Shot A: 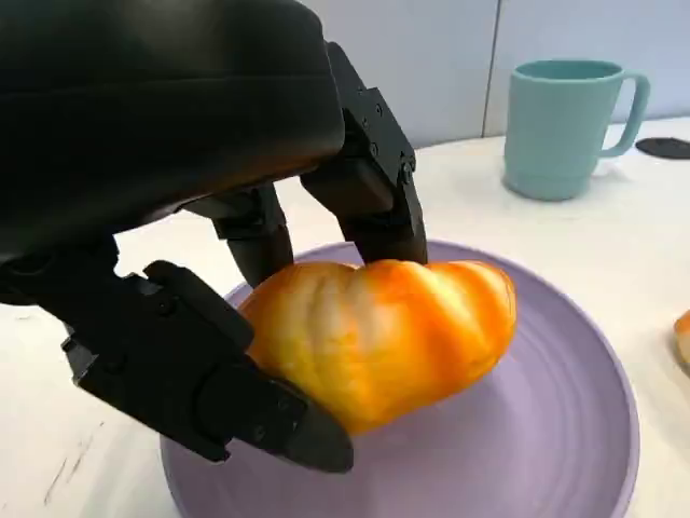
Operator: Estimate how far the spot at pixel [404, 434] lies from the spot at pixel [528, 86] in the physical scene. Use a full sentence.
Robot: Taking depth into account, the spot at pixel [528, 86] and the spot at pixel [404, 434] are 24.3 centimetres apart.
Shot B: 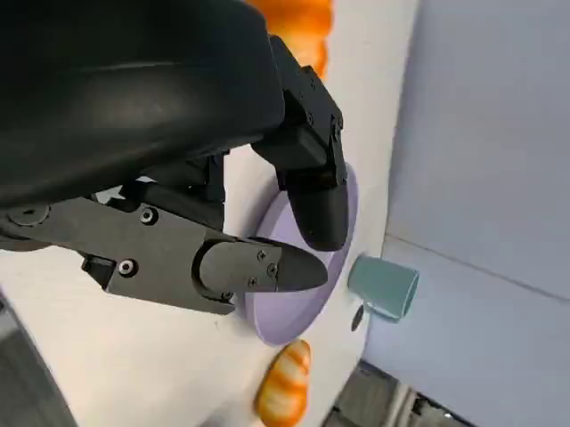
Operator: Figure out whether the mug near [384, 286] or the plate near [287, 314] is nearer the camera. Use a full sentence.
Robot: Out of the plate near [287, 314] and the mug near [384, 286], closest to the camera is the plate.
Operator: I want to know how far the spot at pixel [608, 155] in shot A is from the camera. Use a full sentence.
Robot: The distance between the lens and the spot at pixel [608, 155] in shot A is 33.1 centimetres.
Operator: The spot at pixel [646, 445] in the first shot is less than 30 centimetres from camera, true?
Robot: Yes
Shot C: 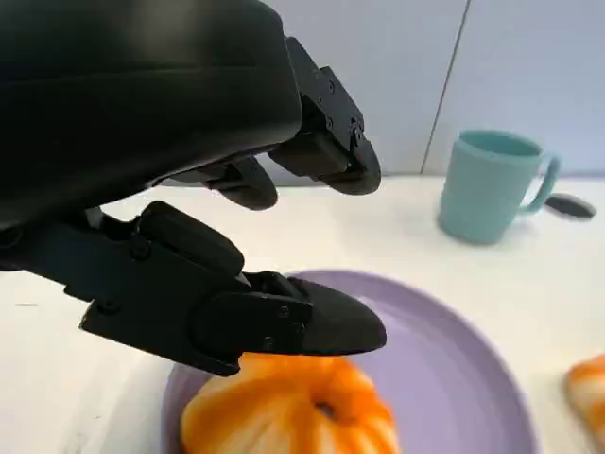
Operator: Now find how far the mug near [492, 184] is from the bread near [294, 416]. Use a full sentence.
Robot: The real-world distance between the bread near [294, 416] and the mug near [492, 184] is approximately 25.2 centimetres.
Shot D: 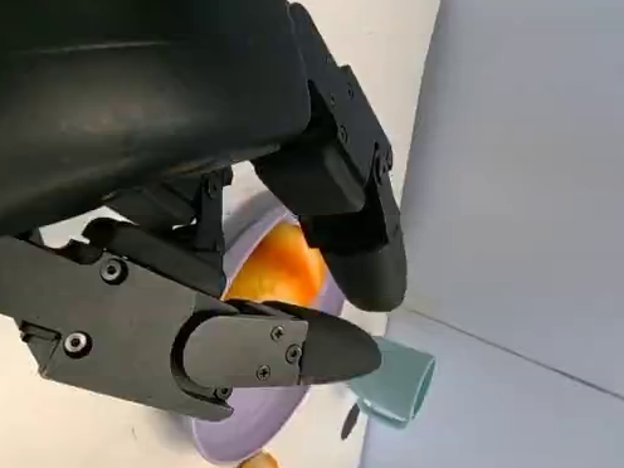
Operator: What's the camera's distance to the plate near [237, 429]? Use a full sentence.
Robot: The depth of the plate near [237, 429] is 36.3 centimetres.
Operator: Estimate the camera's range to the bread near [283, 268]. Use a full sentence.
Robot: In camera coordinates, the bread near [283, 268] has a depth of 29.5 centimetres.
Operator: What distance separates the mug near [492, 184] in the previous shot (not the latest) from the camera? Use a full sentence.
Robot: In camera coordinates, the mug near [492, 184] in the previous shot (not the latest) has a depth of 31.8 centimetres.
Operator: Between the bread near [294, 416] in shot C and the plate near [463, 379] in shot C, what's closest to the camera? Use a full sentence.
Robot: For the bread near [294, 416] in shot C versus the plate near [463, 379] in shot C, closer to the camera is the bread.
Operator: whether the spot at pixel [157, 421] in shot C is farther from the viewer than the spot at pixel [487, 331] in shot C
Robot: No
